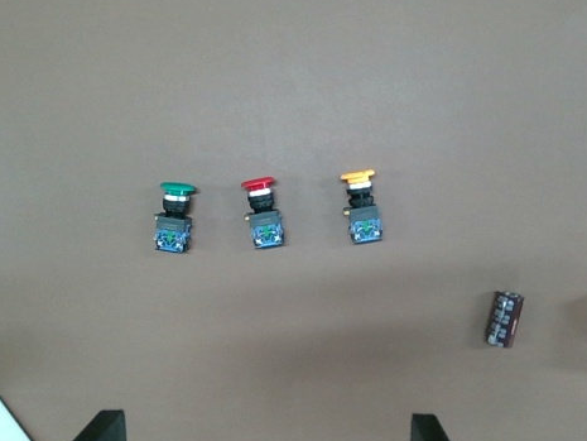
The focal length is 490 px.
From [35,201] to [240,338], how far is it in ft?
0.984

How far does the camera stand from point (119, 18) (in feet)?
1.900

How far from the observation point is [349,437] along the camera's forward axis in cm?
59.4

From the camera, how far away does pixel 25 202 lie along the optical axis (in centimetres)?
60.3

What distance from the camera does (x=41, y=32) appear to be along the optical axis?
23.11 inches

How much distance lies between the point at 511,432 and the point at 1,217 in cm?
68.2

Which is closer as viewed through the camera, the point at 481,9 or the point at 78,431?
the point at 481,9

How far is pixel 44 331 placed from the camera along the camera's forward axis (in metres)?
0.613

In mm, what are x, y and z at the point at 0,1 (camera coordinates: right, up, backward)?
(-341, 254, -588)

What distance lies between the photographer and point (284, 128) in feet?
1.884

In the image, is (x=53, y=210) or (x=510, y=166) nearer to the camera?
(x=510, y=166)

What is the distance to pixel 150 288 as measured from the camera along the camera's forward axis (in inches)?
23.60

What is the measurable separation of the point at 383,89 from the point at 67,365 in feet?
1.691

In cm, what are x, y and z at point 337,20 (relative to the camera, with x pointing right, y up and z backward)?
(5.0, 22.4, -56.2)

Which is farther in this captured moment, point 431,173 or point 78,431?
point 78,431

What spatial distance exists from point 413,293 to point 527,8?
13.56 inches

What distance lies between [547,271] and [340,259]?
0.244 m

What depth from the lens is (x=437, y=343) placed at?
0.578 meters

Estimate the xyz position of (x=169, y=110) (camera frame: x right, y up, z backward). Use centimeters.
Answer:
(-14.4, 12.8, -58.2)

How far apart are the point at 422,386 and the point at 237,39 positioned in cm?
46.4

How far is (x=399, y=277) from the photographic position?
0.576m
